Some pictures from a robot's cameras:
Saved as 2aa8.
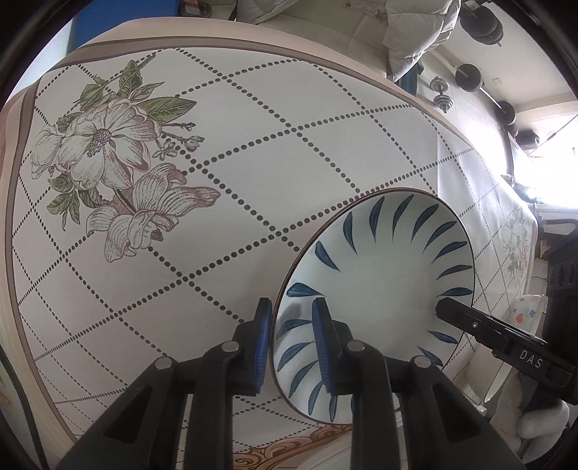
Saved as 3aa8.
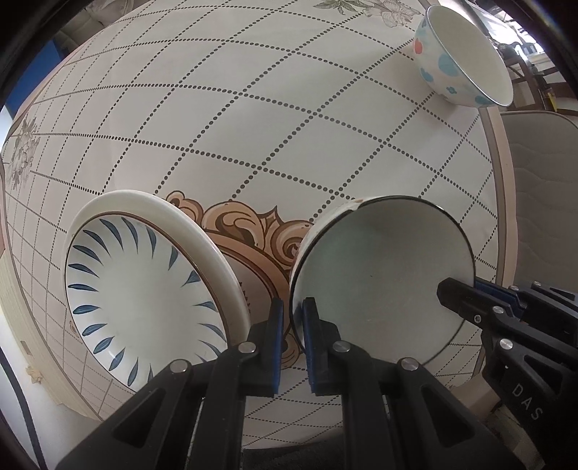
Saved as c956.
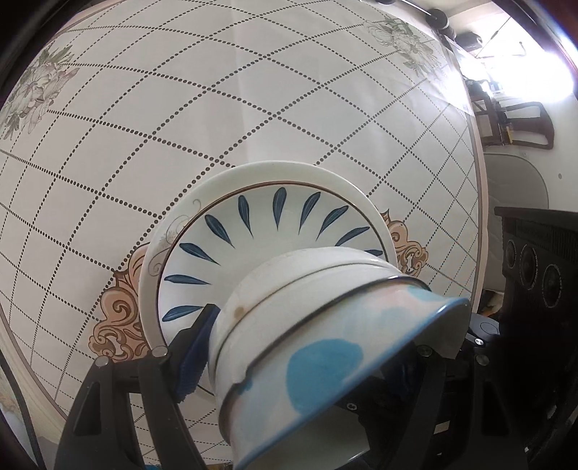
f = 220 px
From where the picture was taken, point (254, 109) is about 6.2 in away.
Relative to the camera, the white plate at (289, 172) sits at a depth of 5.4 in.
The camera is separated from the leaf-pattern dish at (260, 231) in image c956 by 6.1 in.
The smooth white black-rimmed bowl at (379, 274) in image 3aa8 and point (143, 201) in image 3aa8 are 6.8 in apart.
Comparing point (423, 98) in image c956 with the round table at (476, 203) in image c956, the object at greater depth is the round table at (476, 203) in image c956.
